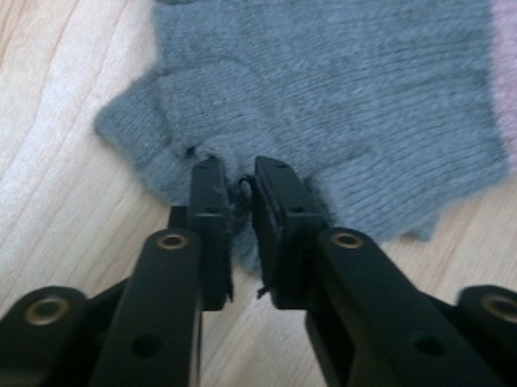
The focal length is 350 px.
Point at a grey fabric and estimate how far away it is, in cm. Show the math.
Pixel: (336, 86)
Opposite edges: (97, 120), (493, 120)
Size in the image = 493 − 97 = 396 px
Physical size ≈ 13.7 cm
Depth = focal length × physical size / size in the image = 350 × 13.7 / 396 = 12.1 cm
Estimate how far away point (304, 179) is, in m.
0.110
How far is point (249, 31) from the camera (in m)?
0.115
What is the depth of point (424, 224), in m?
0.115
